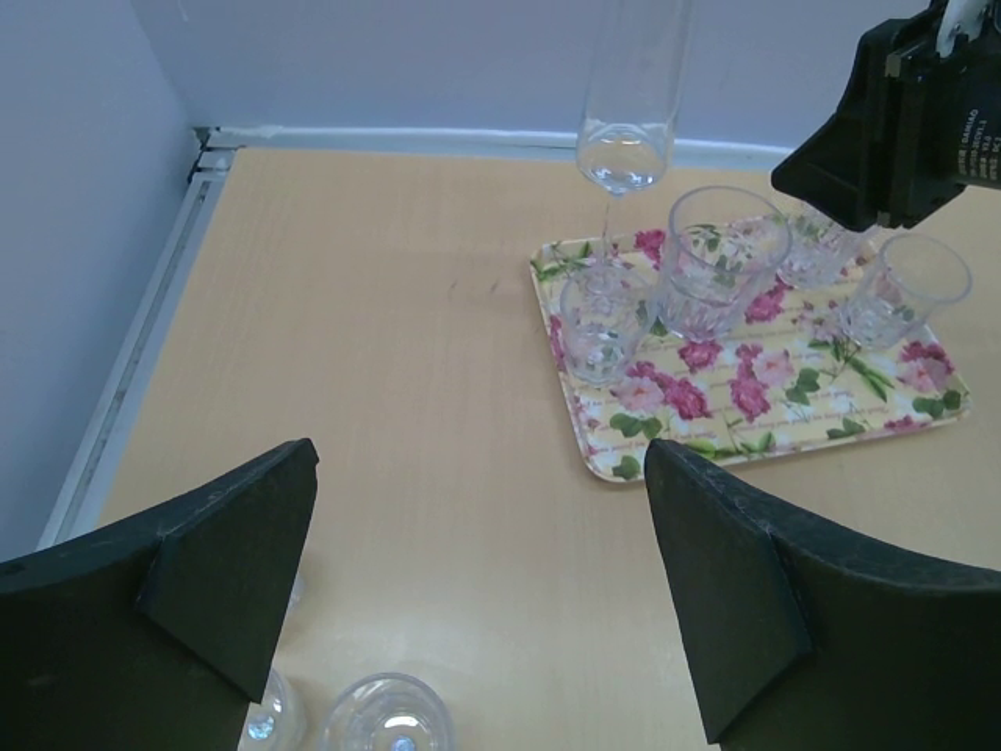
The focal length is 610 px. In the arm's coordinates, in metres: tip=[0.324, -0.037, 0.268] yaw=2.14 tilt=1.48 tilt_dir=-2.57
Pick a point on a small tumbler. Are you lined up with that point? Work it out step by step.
Small tumbler: at (915, 277)
Where the gripper would land, going straight down: (485, 651)
Offset right in the picture ≈ 0.317 m
Offset up in the picture ≈ 0.247 m
Picture right, in the arm's axes = (cos(yaw), sin(yaw)) = (cos(2.14), sin(2.14)) = (-0.539, 0.842)
Picture up, in the arm's axes = (-sin(yaw), cos(yaw)) = (-0.842, -0.539)
Move = offset right * picture right + offset up * picture up = 0.317 * (-0.539, 0.842) + 0.247 * (-0.842, -0.539) = (-0.379, 0.134) m
Goal = tip + move = (0.324, -0.037) + (-0.379, 0.134) = (-0.055, 0.097) m
Distance to move = sqrt((-0.379)^2 + 0.134^2) = 0.402 m
Lined up (within 0.02 m)? 0.402 >= 0.02, so no
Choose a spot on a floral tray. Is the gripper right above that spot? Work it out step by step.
Floral tray: at (779, 390)
Where the gripper would land, going straight down: (485, 651)
Offset right in the picture ≈ 0.217 m
Offset up in the picture ≈ 0.179 m
Picture right, in the arm's axes = (cos(yaw), sin(yaw)) = (cos(2.14), sin(2.14)) = (-0.539, 0.842)
Picture up, in the arm's axes = (-sin(yaw), cos(yaw)) = (-0.842, -0.539)
Move = offset right * picture right + offset up * picture up = 0.217 * (-0.539, 0.842) + 0.179 * (-0.842, -0.539) = (-0.268, 0.086) m
Goal = tip + move = (0.324, -0.037) + (-0.268, 0.086) = (0.056, 0.049) m
Distance to move = sqrt((-0.268)^2 + 0.086^2) = 0.281 m
Lined up (within 0.02 m)? 0.281 >= 0.02, so no
